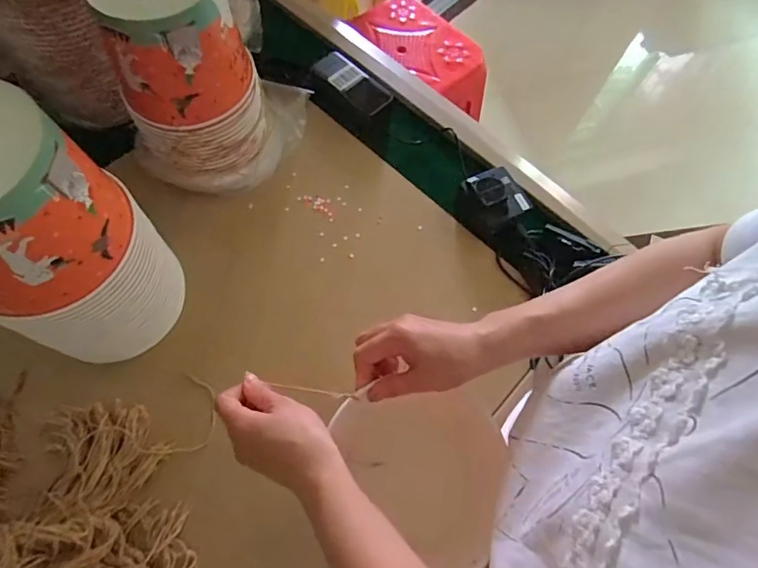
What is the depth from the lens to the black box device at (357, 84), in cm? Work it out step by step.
Edges: (317, 61), (383, 109)
True span parallel to the image plane ≈ 12.2 cm
Apparent span = √((383 − 317)² + (109 − 61)²) = 82 px
Focal length ≈ 480 px
Distance = focal length × true span / apparent span = 480 × 12.2 / 82 = 71.4 cm
